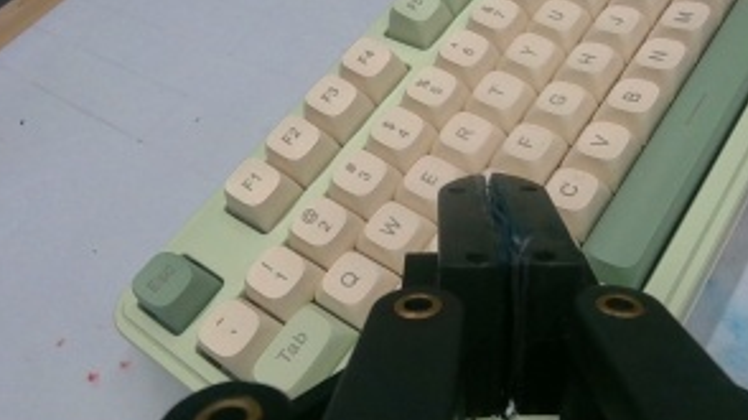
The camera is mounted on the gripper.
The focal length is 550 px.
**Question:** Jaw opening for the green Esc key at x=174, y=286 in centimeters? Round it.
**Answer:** About 2 centimeters.

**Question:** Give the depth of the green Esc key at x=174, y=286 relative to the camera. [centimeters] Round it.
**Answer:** About 15 centimeters.

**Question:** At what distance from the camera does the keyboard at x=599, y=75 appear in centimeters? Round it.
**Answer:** About 17 centimeters.

